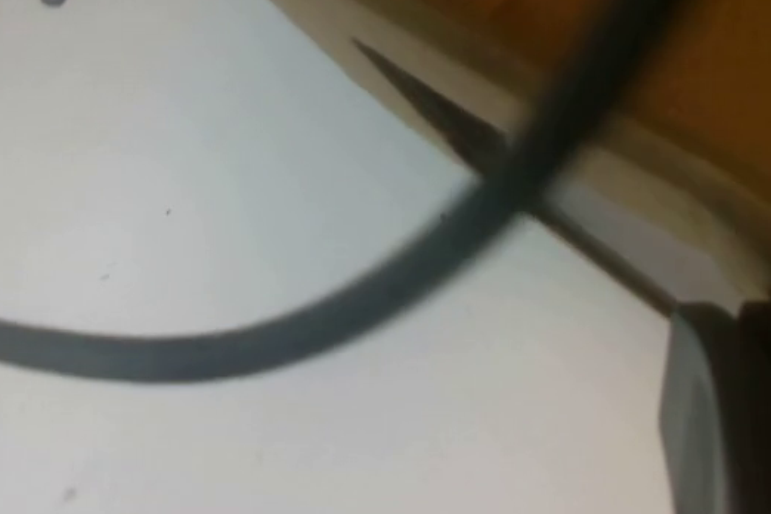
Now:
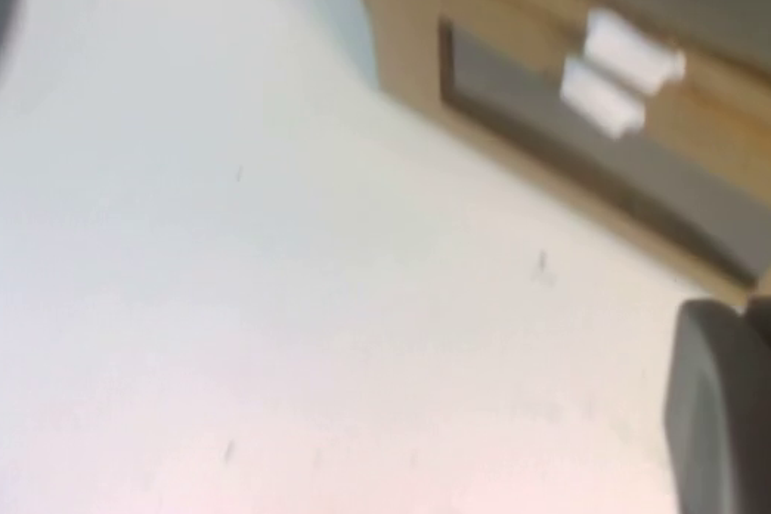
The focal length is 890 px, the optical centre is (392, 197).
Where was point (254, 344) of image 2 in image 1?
[458, 428]
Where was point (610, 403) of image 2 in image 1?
out of view
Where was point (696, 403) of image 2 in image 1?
on the gripper
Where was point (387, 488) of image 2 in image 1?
out of view
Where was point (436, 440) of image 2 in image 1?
out of view
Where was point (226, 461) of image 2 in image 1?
out of view
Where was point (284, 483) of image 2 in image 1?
out of view
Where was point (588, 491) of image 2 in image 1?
out of view
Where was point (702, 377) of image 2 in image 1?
on the gripper
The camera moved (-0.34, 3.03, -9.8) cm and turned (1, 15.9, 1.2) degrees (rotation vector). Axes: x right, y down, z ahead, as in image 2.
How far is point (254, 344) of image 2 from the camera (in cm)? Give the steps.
In image 1: (458, 428)
Lens distortion: small
Corrected for the turn = (458, 428) rotated by (-1, -15.9, -1.2) degrees = (213, 450)
Parallax in y = 450 − 344 = 106 px
Pixels from centre = 450 − 197 = 253 px
Depth = (focal length × move down − pixels from centre × move ahead) / parallax = (890 × 3.03 − 253 × (-9.8)) / 106 = (2696.7 − (-2479.4)) / 106 = 5176.1 / 106 = 48.8 cm
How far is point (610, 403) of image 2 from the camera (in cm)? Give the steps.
In image 1: out of view, so can't triangulate
Depth by eye ≈ 44.5 cm
